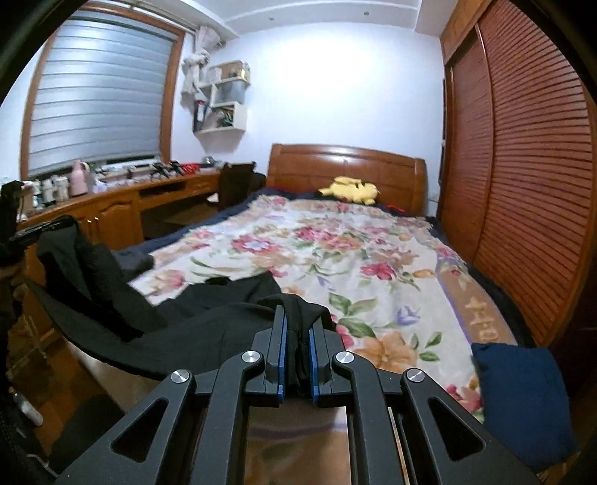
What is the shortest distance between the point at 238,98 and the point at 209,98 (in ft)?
1.322

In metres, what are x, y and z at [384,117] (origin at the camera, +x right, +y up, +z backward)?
(0.788, 1.226, -1.704)

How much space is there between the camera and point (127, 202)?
114.8cm

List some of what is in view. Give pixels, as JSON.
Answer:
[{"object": "dark blue folded cloth", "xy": [522, 396]}]

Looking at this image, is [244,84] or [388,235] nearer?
[388,235]

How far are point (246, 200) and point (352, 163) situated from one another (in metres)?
0.963

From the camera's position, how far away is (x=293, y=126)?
196.5 cm

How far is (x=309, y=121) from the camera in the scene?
1.907 metres

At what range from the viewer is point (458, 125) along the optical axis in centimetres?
104.5

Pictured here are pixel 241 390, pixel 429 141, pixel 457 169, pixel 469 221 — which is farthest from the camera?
pixel 429 141

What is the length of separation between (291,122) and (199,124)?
98.5 cm

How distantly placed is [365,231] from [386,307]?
0.678m

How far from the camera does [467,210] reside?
0.966 m

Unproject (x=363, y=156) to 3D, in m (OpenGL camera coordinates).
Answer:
(0.580, 0.855, -1.832)

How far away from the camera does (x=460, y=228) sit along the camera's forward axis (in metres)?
1.039

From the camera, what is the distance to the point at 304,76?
176.1 cm

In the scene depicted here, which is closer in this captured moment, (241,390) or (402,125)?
(241,390)

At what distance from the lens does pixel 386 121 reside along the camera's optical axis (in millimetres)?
1709
